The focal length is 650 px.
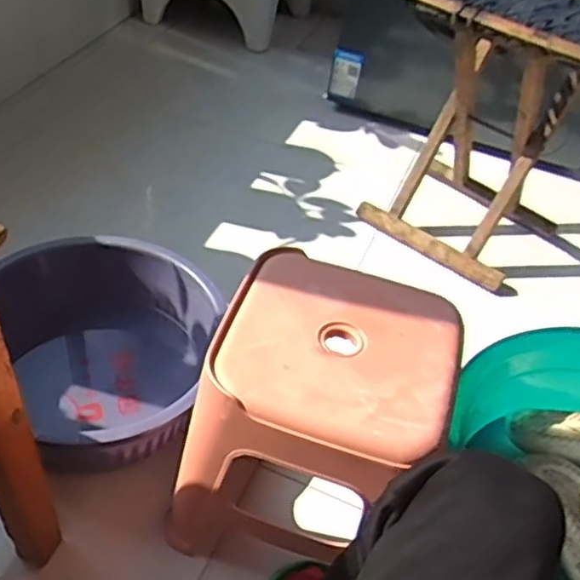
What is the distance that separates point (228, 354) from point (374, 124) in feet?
3.65

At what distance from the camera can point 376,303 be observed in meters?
0.73

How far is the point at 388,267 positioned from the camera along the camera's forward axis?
1315 millimetres

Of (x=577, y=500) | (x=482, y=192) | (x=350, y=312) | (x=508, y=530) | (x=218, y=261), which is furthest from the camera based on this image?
(x=482, y=192)

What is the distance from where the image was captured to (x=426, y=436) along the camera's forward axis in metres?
0.61

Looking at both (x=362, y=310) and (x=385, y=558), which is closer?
(x=385, y=558)

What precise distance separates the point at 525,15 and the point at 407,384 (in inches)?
29.02

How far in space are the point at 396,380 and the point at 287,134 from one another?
101.0 centimetres

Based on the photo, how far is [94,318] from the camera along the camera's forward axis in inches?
40.74

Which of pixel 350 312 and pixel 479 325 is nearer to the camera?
pixel 350 312

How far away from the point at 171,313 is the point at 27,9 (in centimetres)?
134.1

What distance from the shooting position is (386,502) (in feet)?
1.46

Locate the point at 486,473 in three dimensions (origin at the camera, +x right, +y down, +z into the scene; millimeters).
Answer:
(128, 122, 440)

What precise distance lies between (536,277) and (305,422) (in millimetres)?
882

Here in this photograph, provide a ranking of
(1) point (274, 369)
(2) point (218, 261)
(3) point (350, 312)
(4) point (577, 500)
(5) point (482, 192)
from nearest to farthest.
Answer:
(1) point (274, 369)
(3) point (350, 312)
(4) point (577, 500)
(2) point (218, 261)
(5) point (482, 192)

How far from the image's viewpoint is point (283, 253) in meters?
0.76

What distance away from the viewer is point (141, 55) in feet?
5.94

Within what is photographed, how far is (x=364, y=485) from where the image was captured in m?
0.63

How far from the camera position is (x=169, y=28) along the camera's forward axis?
6.288ft

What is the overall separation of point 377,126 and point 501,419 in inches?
34.71

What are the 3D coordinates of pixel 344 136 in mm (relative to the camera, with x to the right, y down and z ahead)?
(118, -344, 1567)

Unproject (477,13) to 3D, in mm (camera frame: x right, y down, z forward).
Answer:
(265, -396, 1041)

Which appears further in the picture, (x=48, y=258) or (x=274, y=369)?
(x=48, y=258)
